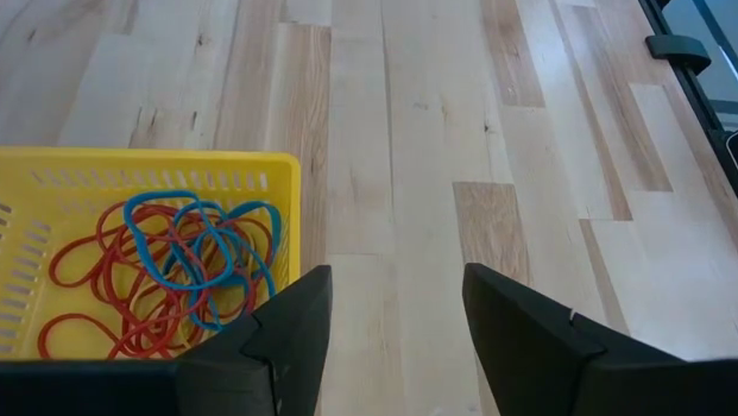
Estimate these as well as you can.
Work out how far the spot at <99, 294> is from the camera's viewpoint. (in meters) The spot at <99, 294> appears at a camera distance of 0.206 meters.
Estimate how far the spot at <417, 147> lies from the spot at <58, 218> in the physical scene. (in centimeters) Going straight from the spot at <58, 218> to the spot at <417, 147> covers 22.7 centimeters.
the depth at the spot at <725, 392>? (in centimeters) The spot at <725, 392> lies at roughly 3.8 centimeters from the camera.
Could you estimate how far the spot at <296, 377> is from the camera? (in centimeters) The camera sees the spot at <296, 377> at a depth of 7.0 centimeters.
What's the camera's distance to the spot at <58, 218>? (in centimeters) The estimated depth of the spot at <58, 218> from the camera is 21.5 centimeters.
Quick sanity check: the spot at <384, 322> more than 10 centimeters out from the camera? Yes
